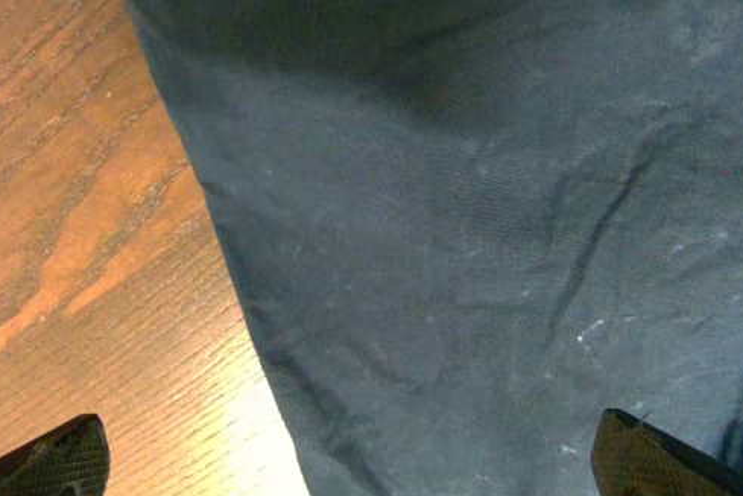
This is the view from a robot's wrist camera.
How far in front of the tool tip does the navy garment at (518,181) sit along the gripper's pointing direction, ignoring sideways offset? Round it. 10 centimetres ahead.
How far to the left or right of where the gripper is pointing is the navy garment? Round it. For the navy garment: 6 centimetres right.
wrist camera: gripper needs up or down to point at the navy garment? Up in the wrist-cam view.
